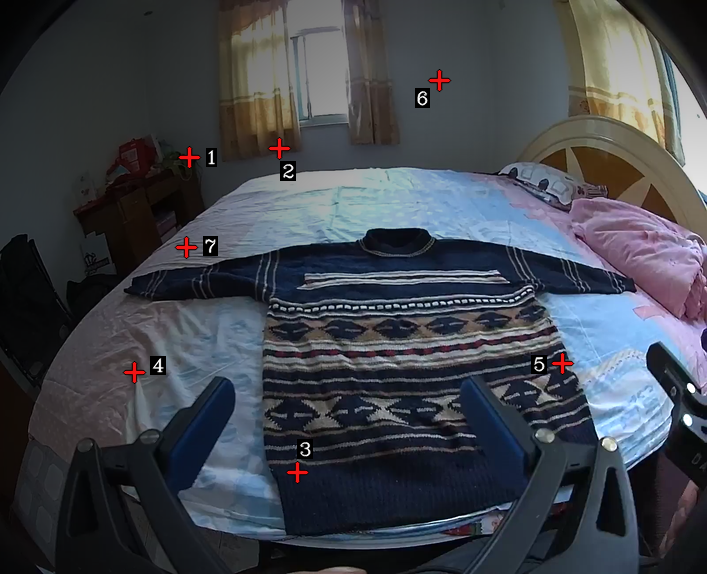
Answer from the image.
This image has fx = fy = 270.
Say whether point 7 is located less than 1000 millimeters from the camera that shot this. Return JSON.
{"value": true}
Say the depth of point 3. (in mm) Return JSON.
{"value_mm": 215}
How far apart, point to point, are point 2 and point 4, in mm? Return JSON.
{"value_mm": 2135}
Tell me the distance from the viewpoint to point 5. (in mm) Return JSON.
{"value_mm": 266}
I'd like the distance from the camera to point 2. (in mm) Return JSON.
{"value_mm": 1930}
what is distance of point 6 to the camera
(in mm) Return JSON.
{"value_mm": 1563}
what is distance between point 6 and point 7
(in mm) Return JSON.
{"value_mm": 2248}
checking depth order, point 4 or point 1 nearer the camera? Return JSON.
{"value": "point 4"}
